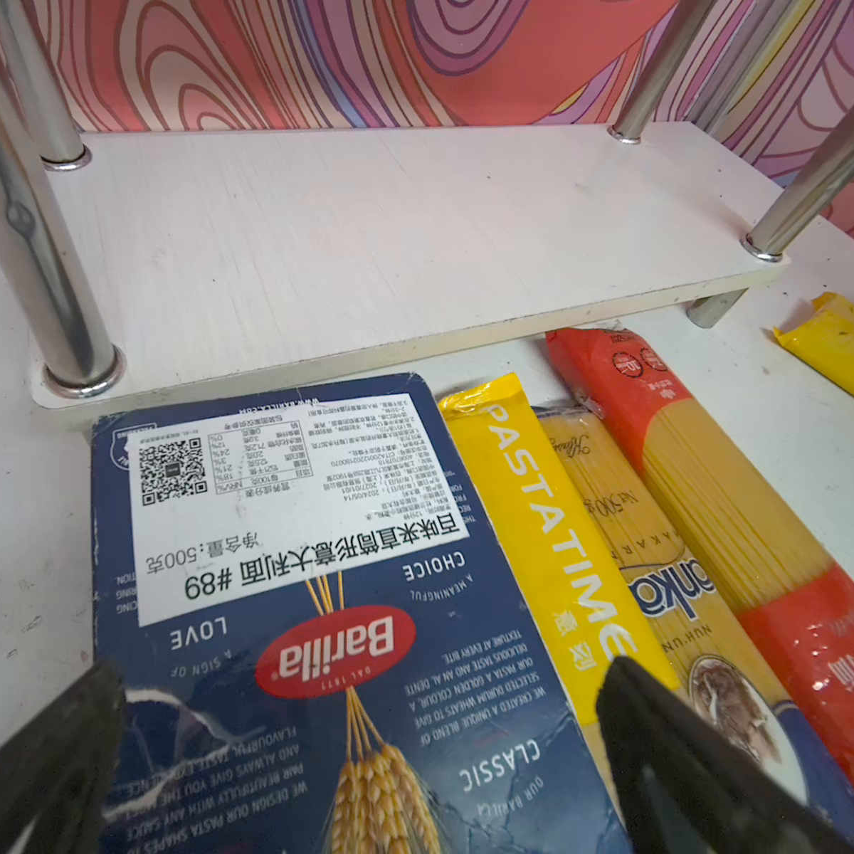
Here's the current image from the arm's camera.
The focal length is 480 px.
Q1. How far is the wide Barilla box at <314, 630> in front of your fingers, counting only the gripper's forward direction? Report lengths in cm. No need to be exact. Tell me briefly.
A1. 5 centimeters in the pointing direction.

Q2. Side of the wide Barilla box at <314, 630> with respect to the end effector: left or right? Tell me briefly.
A2. Left, that's it.

